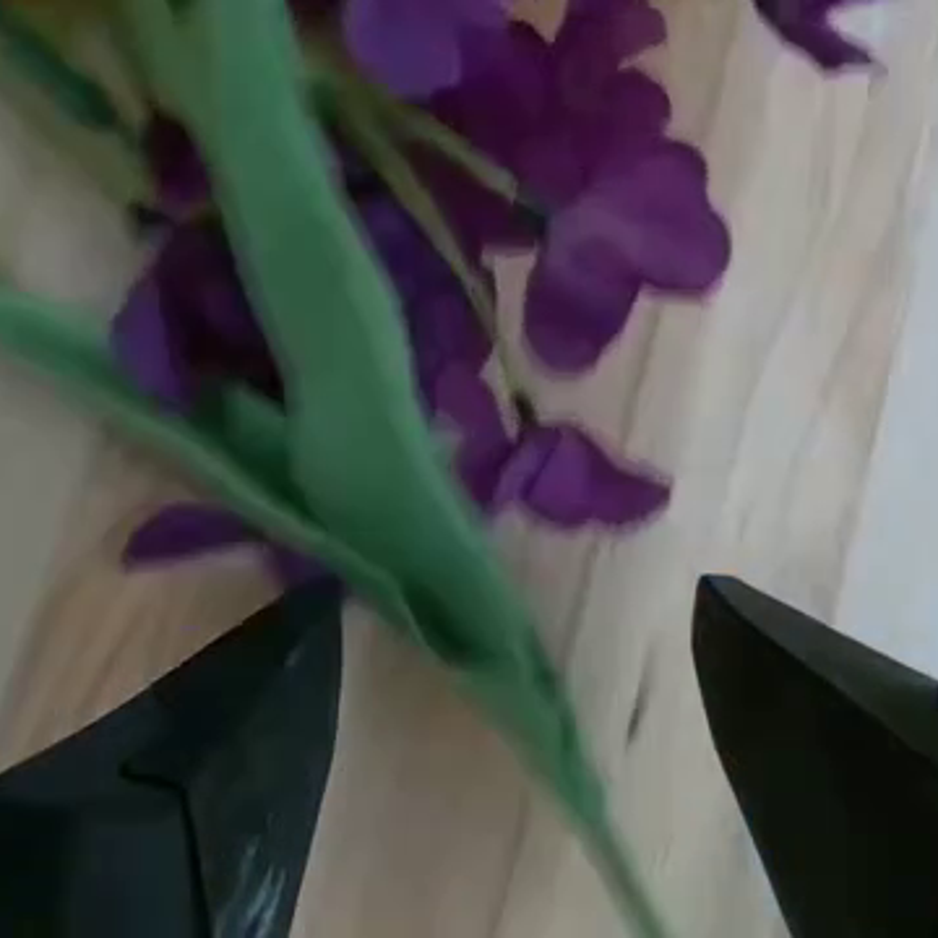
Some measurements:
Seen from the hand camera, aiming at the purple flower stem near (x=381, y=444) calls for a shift up.
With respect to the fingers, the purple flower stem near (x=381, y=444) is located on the left.
